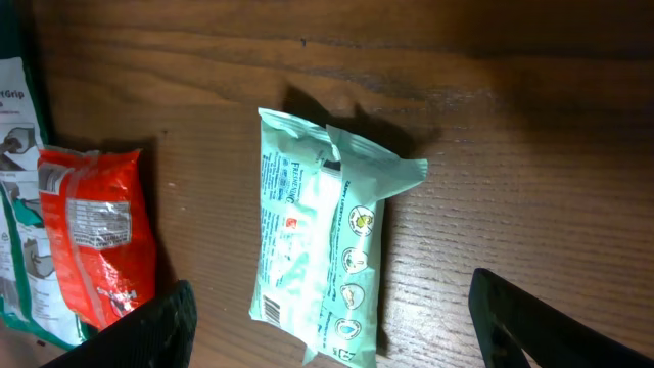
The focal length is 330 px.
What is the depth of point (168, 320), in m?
0.083
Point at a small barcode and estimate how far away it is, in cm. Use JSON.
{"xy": [53, 172], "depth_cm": 23.0}
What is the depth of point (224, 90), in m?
0.188
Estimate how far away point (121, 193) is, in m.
0.206
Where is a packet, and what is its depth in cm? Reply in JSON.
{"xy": [332, 175], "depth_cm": 14.4}
